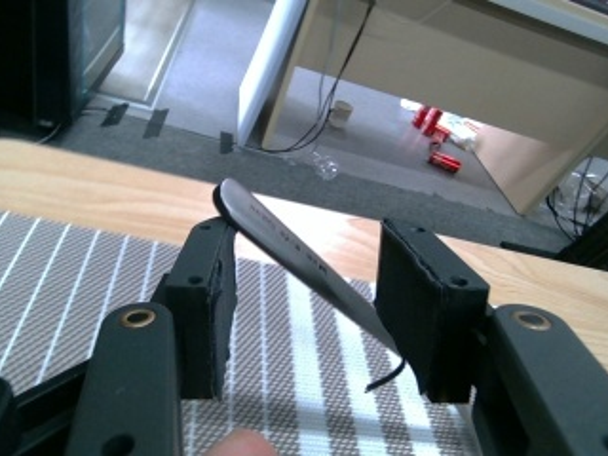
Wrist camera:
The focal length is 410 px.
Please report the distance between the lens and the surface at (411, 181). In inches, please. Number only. 68.2
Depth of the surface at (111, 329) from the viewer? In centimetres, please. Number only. 6.3
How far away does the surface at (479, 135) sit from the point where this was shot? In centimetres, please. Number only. 218.6
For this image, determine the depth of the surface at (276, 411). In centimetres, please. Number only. 14.8
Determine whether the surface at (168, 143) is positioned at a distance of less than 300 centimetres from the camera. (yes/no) Yes.
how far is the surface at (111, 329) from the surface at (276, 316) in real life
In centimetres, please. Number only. 11.9
